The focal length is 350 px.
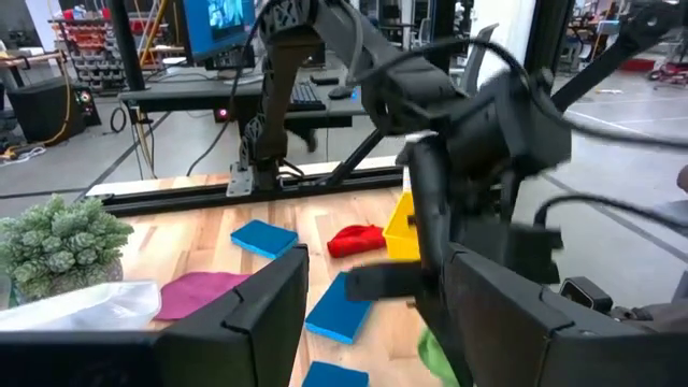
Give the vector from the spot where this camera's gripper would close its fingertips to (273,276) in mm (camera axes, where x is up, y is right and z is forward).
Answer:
(0, -27, -29)

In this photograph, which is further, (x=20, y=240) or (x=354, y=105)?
(x=354, y=105)

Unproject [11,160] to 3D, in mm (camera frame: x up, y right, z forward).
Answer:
(368, -3398, 3484)

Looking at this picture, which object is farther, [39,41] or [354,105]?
[39,41]

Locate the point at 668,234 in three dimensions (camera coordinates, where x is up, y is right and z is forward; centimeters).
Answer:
(-25.0, 212.1, 227.5)

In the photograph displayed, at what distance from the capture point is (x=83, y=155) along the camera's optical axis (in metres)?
3.573

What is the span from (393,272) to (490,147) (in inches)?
4.46

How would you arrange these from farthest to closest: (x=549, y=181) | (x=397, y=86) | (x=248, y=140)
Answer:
(x=549, y=181)
(x=248, y=140)
(x=397, y=86)

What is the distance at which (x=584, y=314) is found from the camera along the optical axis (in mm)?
63

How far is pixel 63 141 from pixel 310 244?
474.4 centimetres

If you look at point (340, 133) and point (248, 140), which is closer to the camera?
point (248, 140)

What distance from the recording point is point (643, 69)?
552.6 centimetres

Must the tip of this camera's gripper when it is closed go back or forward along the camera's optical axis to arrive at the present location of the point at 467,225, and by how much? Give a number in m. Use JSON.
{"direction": "forward", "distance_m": 0.150}

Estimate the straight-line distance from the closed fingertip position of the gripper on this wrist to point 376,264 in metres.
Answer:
0.156

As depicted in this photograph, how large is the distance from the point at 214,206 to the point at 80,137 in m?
4.542

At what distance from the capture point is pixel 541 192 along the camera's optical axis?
2.874m

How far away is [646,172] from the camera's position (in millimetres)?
3174

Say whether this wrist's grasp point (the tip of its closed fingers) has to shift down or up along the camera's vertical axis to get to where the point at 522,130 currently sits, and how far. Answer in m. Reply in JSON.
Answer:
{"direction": "up", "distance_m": 0.063}

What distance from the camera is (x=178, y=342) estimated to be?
0.038m

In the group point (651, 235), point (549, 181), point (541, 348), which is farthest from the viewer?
point (549, 181)

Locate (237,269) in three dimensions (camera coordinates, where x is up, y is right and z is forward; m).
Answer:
(-0.112, -0.171, 0.540)

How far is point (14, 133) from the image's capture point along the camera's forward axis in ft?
12.869

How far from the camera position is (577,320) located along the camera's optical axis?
2.38 inches

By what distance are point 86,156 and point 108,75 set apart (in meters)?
2.112

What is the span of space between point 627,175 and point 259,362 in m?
4.014

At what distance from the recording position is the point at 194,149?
3.430 m

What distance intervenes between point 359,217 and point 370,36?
1.245 feet
